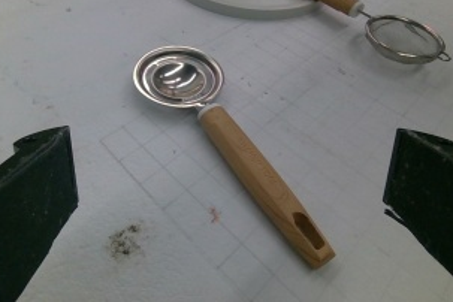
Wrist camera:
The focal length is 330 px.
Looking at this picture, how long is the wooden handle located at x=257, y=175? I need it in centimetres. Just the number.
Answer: 12.1
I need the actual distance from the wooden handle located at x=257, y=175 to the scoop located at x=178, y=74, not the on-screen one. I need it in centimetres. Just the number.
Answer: 11.1
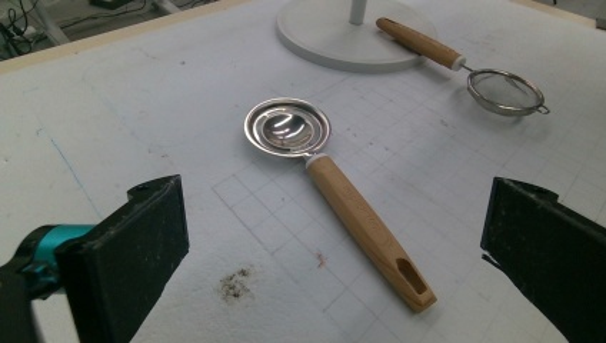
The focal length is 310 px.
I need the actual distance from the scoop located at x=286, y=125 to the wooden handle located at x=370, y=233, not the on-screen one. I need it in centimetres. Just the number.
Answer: 11.9
